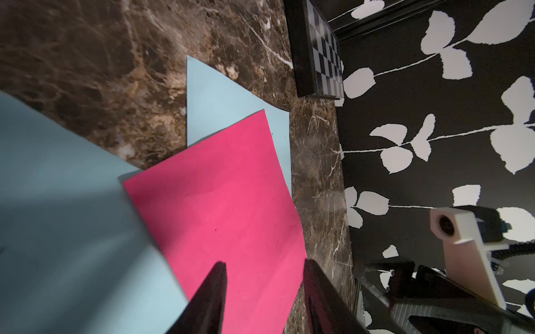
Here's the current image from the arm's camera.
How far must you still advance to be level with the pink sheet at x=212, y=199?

1.8 in

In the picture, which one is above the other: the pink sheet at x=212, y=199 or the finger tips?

the pink sheet at x=212, y=199

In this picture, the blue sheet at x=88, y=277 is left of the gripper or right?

left

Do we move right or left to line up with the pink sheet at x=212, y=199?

left

